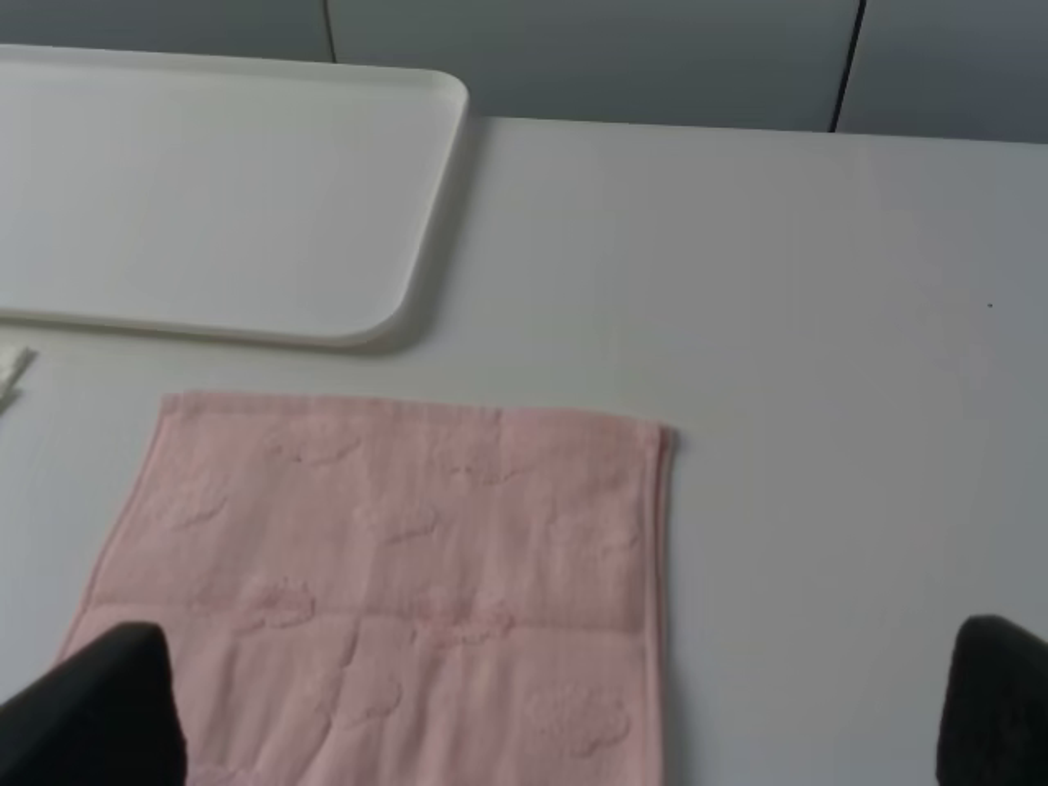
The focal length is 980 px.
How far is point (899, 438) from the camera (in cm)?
45.8
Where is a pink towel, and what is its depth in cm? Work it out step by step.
Pixel: (398, 593)
Opposite edges: (89, 586), (660, 600)
Apparent size = √((660 − 89)² + (600 − 586)²) = 571 px
Real size ≈ 23.6 cm
Distance from the camera = focal length × real size ÷ apparent size = 980 × 23.6 ÷ 571 = 40.5 cm
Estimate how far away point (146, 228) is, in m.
0.560
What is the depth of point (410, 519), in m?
0.429
